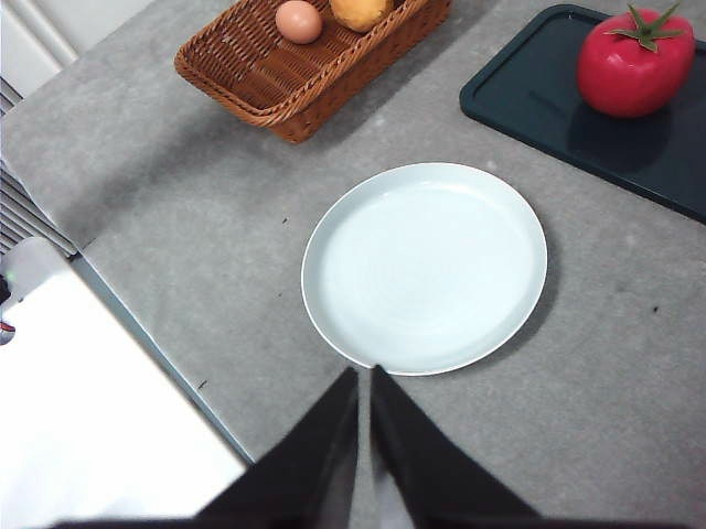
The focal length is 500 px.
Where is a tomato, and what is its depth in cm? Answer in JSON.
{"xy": [635, 57], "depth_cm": 35.5}
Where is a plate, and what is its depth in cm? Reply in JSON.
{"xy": [425, 263], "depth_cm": 38.8}
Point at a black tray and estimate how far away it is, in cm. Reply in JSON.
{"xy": [523, 94], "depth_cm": 44.9}
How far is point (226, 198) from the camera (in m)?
0.49
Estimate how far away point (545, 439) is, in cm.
30.8
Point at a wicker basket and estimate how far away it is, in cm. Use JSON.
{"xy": [244, 57], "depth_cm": 56.9}
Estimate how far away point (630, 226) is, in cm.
36.3
